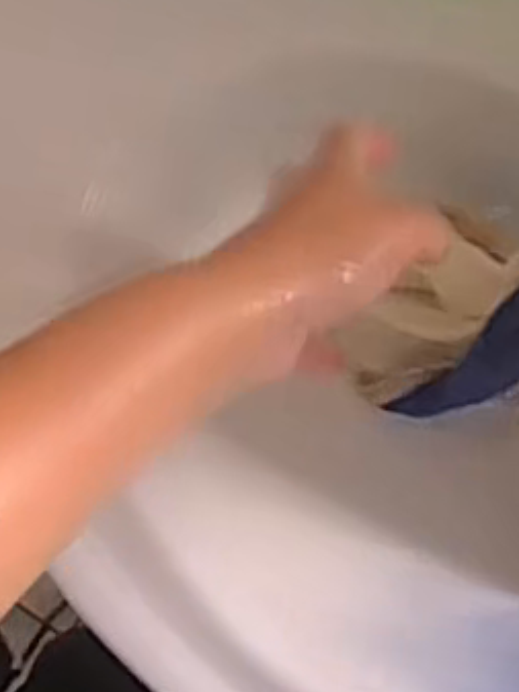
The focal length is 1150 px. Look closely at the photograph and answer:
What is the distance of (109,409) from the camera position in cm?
36.2

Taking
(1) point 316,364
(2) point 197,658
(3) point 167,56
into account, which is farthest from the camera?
(1) point 316,364

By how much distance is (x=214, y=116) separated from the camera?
26.31 inches

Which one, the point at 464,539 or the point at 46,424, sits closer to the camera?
the point at 46,424

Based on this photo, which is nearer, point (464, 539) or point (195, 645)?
point (195, 645)

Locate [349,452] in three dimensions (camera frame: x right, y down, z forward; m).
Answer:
(0.056, 0.067, 0.715)

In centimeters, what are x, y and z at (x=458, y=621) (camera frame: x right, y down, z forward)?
(11.7, 16.2, 66.4)

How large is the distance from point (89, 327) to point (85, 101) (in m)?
0.325

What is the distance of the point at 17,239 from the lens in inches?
25.63

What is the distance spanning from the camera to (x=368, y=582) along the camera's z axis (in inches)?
26.57

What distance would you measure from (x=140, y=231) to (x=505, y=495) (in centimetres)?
27.6

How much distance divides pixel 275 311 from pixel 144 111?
0.989ft

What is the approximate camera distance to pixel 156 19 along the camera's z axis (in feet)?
2.141

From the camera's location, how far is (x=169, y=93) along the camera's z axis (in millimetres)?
662

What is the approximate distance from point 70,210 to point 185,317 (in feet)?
0.993

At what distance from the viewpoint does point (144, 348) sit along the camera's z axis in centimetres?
36.5

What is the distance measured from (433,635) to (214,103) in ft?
1.080

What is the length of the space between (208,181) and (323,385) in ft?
0.472

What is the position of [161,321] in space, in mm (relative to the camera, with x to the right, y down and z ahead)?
(-31, -7, 368)

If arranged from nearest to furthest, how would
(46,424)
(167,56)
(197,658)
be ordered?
(46,424) < (197,658) < (167,56)

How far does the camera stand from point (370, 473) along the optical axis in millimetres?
716

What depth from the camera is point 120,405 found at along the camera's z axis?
0.365 metres

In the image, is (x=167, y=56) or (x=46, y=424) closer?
(x=46, y=424)
